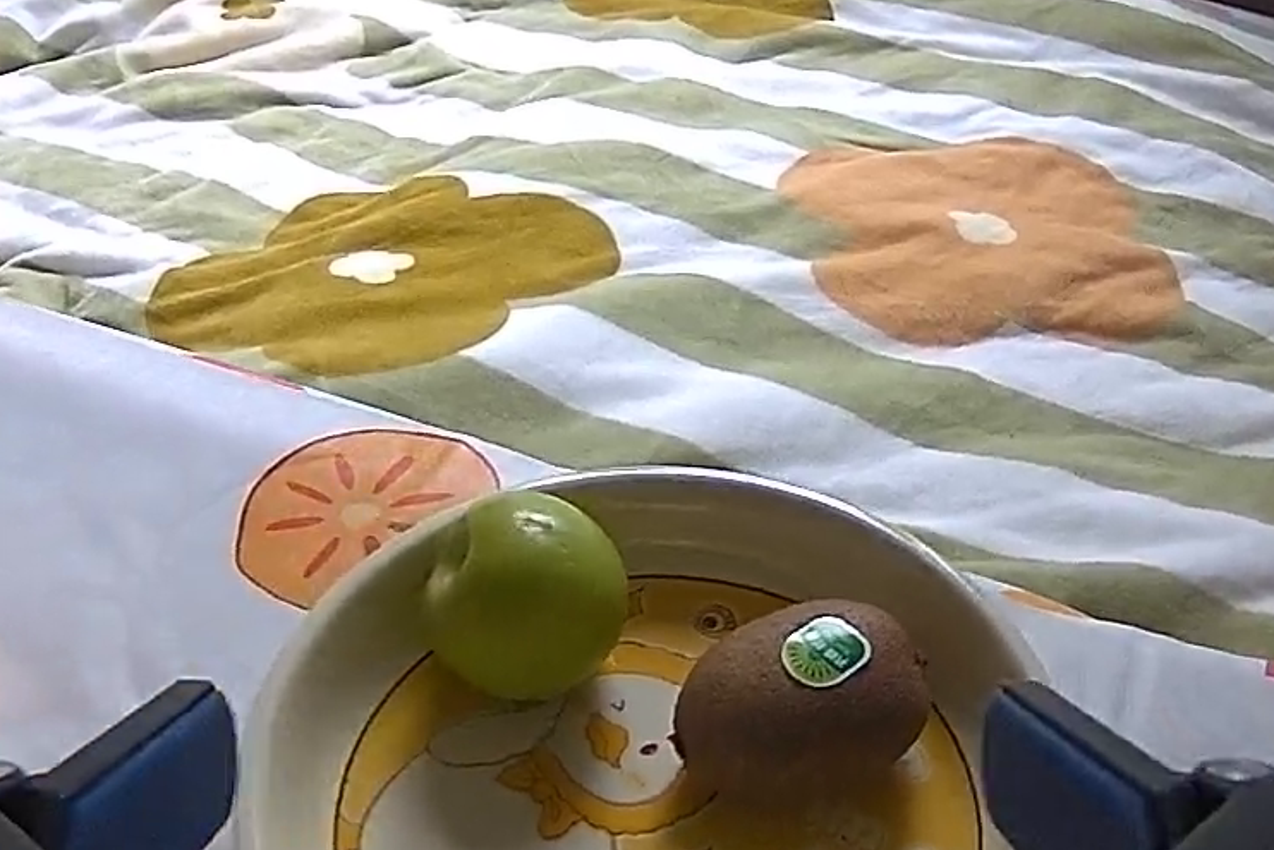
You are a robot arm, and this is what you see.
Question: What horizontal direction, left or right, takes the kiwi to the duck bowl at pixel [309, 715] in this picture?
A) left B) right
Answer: A

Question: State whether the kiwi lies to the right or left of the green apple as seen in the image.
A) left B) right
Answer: B

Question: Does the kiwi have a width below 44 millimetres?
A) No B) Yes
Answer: A

